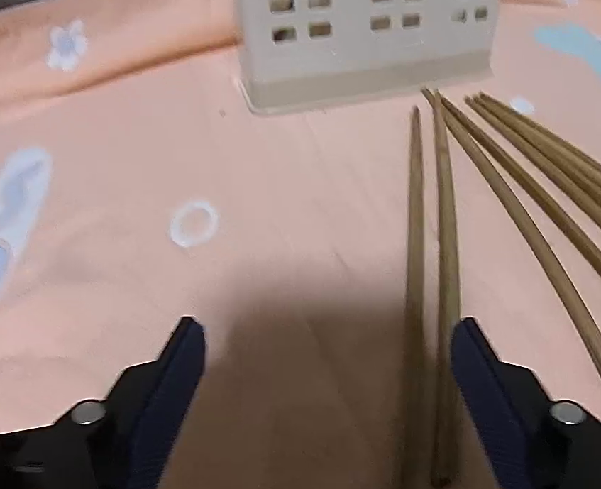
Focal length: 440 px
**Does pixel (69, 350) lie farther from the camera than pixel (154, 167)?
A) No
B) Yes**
A)

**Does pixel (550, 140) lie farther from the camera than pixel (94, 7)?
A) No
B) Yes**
A)

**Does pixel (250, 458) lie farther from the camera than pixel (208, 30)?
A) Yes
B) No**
B)

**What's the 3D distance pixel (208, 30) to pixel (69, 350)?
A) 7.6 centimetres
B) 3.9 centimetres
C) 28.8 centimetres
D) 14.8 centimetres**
C)

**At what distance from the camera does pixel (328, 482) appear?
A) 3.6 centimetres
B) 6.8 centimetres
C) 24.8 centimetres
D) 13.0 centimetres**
D)

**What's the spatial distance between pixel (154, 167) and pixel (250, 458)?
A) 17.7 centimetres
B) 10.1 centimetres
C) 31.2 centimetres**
A)

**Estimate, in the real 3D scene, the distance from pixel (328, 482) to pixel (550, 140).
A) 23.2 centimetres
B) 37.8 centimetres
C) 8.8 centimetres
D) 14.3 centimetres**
A)

